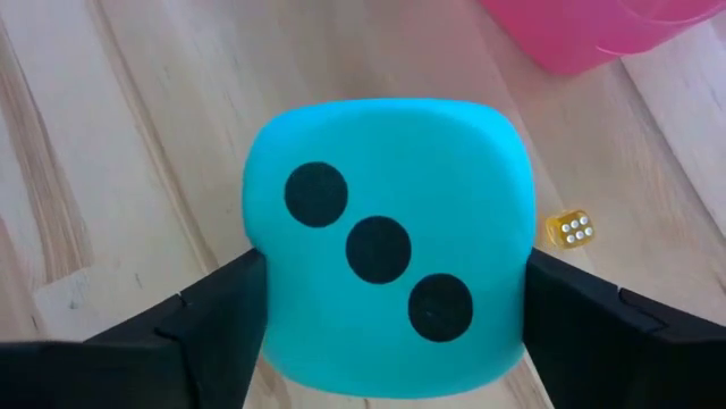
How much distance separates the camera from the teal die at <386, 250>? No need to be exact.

4in

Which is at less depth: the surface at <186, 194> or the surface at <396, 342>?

the surface at <396, 342>

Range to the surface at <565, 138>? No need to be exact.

6in

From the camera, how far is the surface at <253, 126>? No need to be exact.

7in

